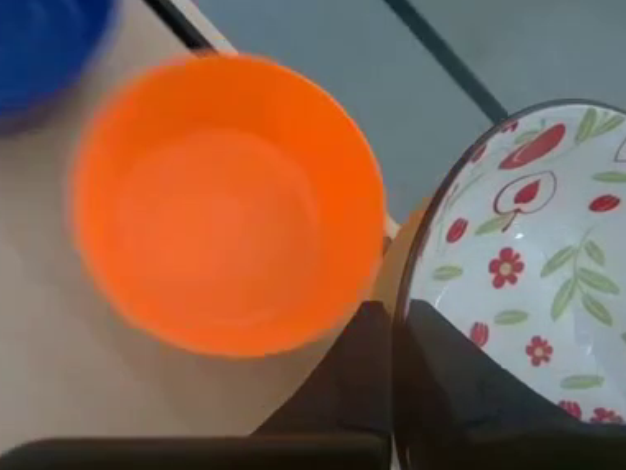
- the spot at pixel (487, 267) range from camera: 13.5 cm
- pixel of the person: can't see any person
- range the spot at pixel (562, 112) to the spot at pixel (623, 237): 4.5 cm
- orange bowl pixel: (229, 204)
